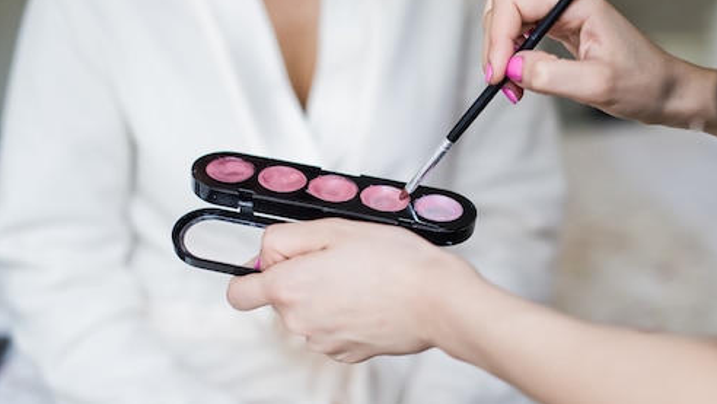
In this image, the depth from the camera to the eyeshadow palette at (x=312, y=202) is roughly 77 cm.
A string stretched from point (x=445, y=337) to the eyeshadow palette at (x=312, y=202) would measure 12 cm.
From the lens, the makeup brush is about 76 cm away.
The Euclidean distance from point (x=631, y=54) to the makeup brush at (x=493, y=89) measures 8 cm.
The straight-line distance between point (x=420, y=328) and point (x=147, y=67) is 31 cm.
